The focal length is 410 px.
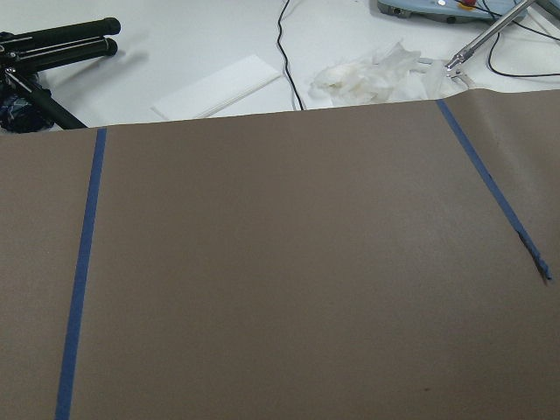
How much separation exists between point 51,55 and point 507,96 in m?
0.641

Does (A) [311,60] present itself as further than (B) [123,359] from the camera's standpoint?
Yes

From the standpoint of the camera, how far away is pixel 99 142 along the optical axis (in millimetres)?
441

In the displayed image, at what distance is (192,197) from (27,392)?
0.672 ft

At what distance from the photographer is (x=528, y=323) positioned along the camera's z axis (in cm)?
33.4

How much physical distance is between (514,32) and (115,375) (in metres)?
0.903

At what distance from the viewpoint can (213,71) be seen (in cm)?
69.5

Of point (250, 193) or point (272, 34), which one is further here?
point (272, 34)

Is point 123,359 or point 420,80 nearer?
point 123,359

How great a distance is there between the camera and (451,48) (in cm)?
76.1

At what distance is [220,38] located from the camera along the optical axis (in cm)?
75.9

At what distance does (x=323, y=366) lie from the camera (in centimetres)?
30.9

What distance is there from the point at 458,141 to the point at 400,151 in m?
0.073

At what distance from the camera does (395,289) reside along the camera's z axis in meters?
0.349

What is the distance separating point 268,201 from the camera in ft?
1.315

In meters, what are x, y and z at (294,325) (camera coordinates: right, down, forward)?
(0.011, 0.091, 0.327)

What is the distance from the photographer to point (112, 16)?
0.793 metres

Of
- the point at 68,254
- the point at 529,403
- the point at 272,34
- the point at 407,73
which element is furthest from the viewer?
the point at 272,34

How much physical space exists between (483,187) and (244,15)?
60.6 cm

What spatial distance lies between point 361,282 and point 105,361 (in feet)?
0.701

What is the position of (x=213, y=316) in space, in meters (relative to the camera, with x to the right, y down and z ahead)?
(-0.054, 0.084, 0.330)

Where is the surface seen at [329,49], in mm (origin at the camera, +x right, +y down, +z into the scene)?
(90, -299, 748)

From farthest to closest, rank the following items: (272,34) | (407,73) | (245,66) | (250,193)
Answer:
(272,34) > (245,66) > (407,73) > (250,193)
